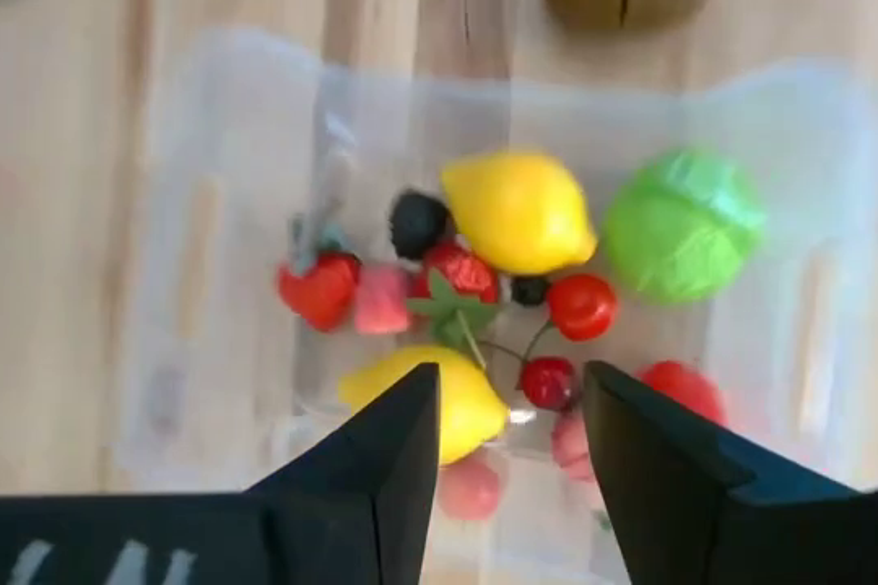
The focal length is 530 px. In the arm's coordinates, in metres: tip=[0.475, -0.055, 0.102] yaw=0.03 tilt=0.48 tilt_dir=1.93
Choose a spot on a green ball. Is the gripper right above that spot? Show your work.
Green ball: pixel (685, 226)
Where the gripper would land: (535, 367)
Offset right in the picture ≈ 0.049 m
Offset up in the picture ≈ 0.047 m
Picture right, in the arm's axes = (cos(yaw), sin(yaw)) = (cos(0.03), sin(0.03)) = (1.000, 0.030)
Picture up, in the arm's axes = (-sin(yaw), cos(yaw)) = (-0.030, 1.000)
Move = offset right × picture right + offset up × picture up = 0.049 × (1.000, 0.030) + 0.047 × (-0.030, 1.000) = (0.048, 0.048) m
Goal = tip + move = (0.475, -0.055) + (0.048, 0.048) = (0.523, -0.007) m
Distance to move = √(0.048² + 0.048²) = 0.068 m
Lined up (within 0.02 m)? 0.068 ≥ 0.02, so no
